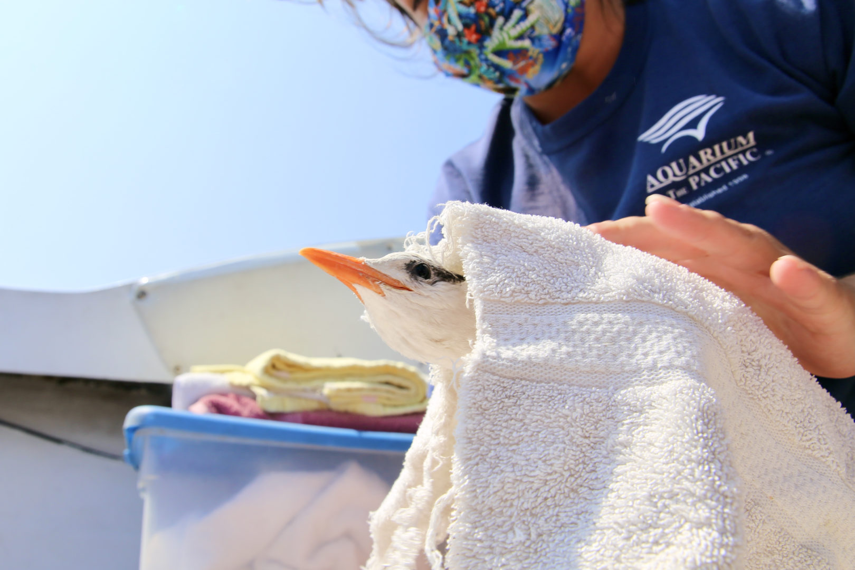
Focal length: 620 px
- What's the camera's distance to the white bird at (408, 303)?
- About 422 mm from the camera.
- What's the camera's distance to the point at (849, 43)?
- About 503 mm from the camera.
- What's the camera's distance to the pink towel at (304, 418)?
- About 699 mm from the camera.
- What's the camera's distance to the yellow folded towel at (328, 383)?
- About 713 mm from the camera.
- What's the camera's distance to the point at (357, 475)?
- About 617 mm from the camera.
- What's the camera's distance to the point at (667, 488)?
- About 296 mm from the camera.
